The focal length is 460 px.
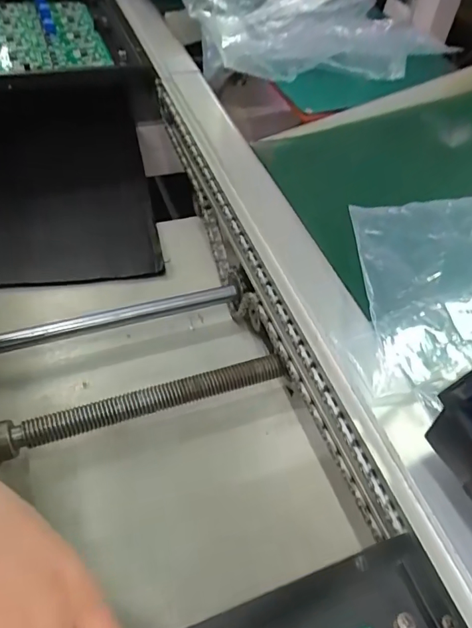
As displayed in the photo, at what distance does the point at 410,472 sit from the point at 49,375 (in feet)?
0.999

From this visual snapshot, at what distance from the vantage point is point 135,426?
0.371m

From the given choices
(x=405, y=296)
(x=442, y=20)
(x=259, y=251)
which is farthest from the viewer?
(x=442, y=20)

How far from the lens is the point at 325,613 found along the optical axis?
0.205 meters

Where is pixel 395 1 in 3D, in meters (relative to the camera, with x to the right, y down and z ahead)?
(0.254, -0.495, 0.749)

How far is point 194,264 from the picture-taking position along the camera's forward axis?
56.6cm

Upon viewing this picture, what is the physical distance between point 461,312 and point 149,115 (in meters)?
0.512

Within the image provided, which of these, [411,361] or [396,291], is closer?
[411,361]

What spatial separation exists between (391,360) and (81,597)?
8.07 inches

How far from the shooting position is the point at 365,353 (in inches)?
11.37

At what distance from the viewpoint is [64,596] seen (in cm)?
14.9

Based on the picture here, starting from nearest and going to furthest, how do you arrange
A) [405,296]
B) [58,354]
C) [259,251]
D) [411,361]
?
[411,361]
[405,296]
[259,251]
[58,354]

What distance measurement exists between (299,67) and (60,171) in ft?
1.180

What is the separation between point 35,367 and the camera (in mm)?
411

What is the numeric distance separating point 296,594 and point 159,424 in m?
0.194

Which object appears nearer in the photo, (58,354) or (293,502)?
(293,502)

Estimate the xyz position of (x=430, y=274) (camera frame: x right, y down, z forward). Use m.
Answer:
(0.142, -0.029, 0.337)

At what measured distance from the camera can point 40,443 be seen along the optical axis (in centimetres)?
32.7

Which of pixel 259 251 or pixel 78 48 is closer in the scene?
pixel 259 251

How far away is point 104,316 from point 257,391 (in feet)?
0.481

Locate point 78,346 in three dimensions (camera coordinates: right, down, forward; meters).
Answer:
(-0.142, 0.030, 0.422)

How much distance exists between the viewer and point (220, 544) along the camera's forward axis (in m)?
0.315

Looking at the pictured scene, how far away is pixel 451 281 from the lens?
333mm
